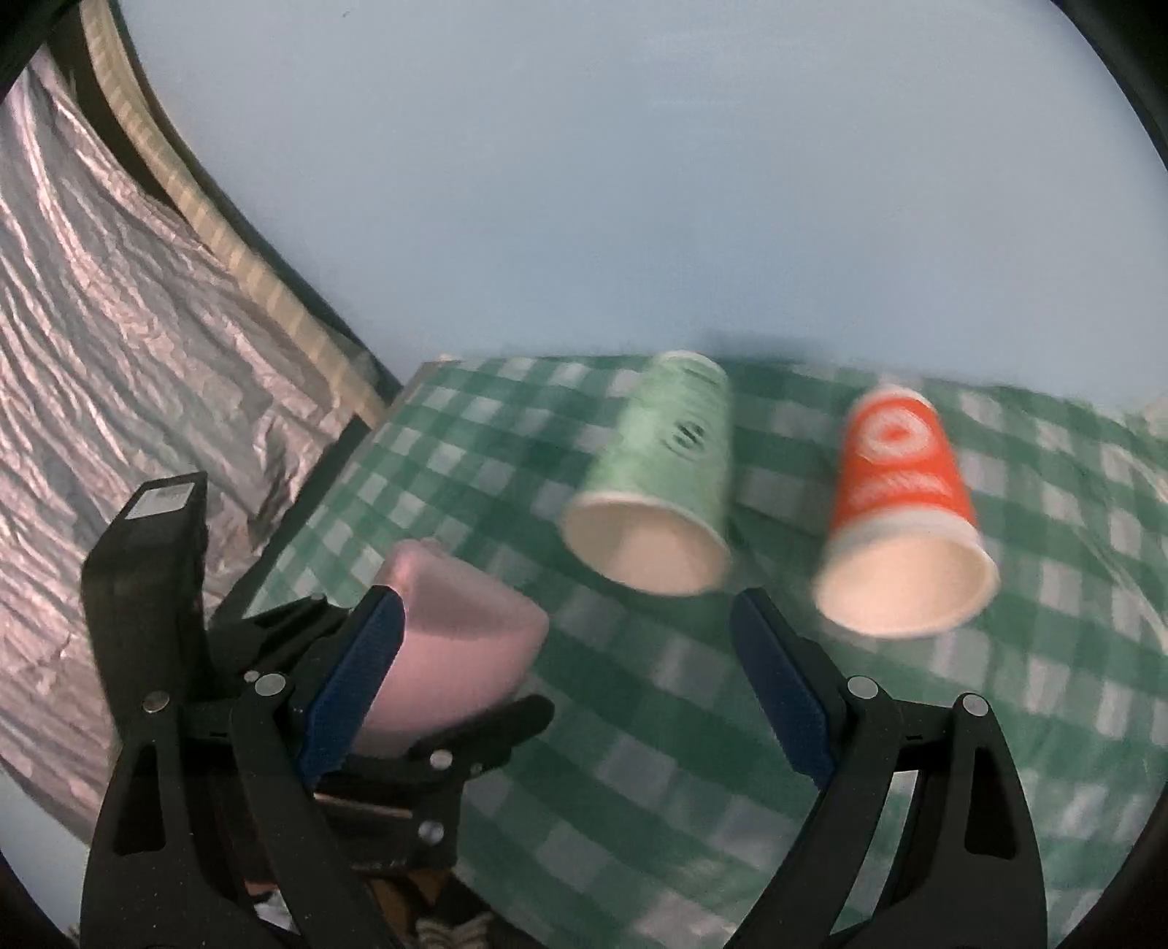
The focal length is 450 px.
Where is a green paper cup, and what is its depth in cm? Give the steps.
Pixel: (642, 522)
Endpoints: (621, 582), (730, 392)
Apparent size = sqrt((730 - 621)^2 + (582 - 392)^2) = 219 px
Actual size: about 13.1 cm
Depth = focal length * actual size / apparent size = 450 * 13.1 / 219 = 26.9 cm
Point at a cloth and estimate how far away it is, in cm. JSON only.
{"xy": [650, 815], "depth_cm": 17.1}
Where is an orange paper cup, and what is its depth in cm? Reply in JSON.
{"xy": [906, 561], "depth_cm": 17.9}
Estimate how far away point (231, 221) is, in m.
0.431
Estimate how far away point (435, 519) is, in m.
0.358
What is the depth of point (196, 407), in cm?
45.4
